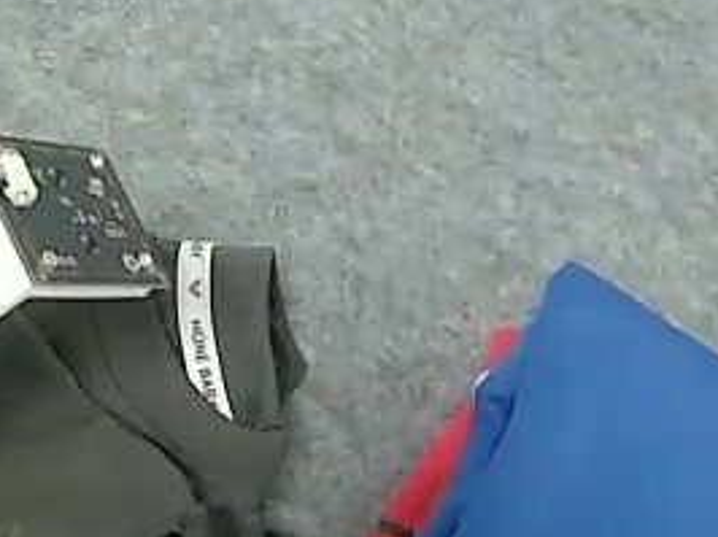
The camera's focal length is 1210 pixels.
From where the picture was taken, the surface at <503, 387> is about 36.7 cm away.
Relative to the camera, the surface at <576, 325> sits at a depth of 37.2 cm.
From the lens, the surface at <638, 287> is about 45.4 cm away.
